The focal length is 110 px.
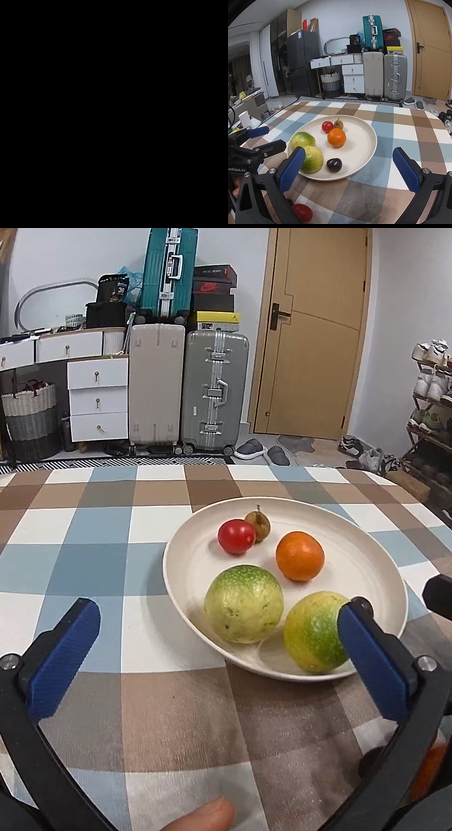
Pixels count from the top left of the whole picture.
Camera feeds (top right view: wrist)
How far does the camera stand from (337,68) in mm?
2029

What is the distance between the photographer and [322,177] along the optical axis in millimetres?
154

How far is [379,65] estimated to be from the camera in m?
1.344

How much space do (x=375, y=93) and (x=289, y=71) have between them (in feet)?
6.451

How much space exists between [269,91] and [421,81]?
397.9cm

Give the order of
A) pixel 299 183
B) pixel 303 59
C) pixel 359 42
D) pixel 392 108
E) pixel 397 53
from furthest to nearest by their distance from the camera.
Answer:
pixel 303 59
pixel 359 42
pixel 397 53
pixel 392 108
pixel 299 183

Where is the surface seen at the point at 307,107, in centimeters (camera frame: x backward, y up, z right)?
(-46.2, 1.9, -14.8)

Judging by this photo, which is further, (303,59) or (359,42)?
(303,59)

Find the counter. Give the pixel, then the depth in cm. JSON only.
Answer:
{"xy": [396, 124], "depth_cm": 27.2}

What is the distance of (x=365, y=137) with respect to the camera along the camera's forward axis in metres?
0.235

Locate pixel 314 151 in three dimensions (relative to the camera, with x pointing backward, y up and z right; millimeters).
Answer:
(-163, -65, -43)

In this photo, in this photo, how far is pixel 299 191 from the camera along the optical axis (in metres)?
0.136

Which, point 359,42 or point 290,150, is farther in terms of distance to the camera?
point 359,42

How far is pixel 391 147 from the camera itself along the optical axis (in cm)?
20.0

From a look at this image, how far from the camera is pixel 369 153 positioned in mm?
185

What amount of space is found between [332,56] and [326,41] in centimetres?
66.7

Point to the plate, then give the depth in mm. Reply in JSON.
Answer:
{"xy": [366, 150], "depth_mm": 202}

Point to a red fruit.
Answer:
(302, 213)

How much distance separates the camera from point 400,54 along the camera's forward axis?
115.1 centimetres

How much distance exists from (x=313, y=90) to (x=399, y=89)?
1.596 m
